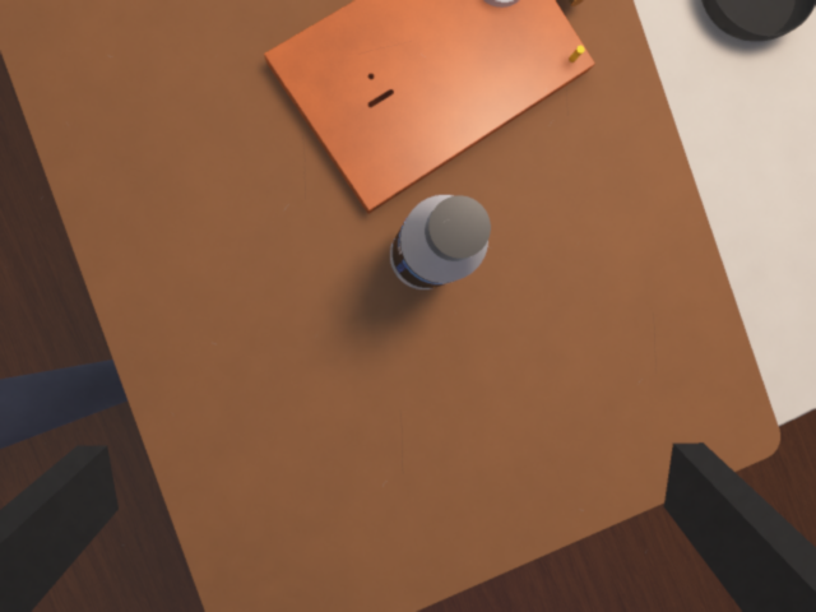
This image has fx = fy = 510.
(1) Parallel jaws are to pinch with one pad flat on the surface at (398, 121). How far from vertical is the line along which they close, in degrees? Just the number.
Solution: 0
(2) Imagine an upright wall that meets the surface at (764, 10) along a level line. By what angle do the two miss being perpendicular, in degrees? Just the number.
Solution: 0
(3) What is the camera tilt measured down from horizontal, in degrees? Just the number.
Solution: 83
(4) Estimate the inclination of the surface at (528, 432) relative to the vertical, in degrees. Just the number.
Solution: 90
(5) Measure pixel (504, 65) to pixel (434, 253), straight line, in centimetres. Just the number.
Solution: 18
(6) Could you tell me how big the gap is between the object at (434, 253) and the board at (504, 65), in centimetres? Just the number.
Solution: 2
